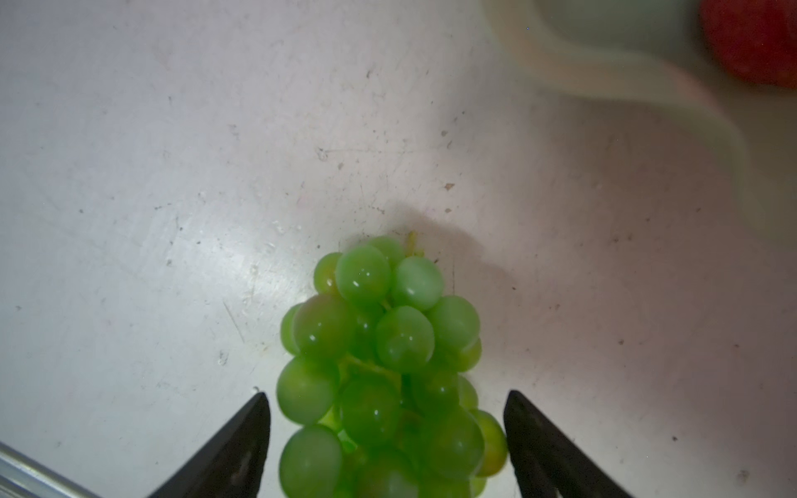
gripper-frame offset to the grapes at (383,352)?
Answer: Left 1 mm; up 23 mm; back 0 mm.
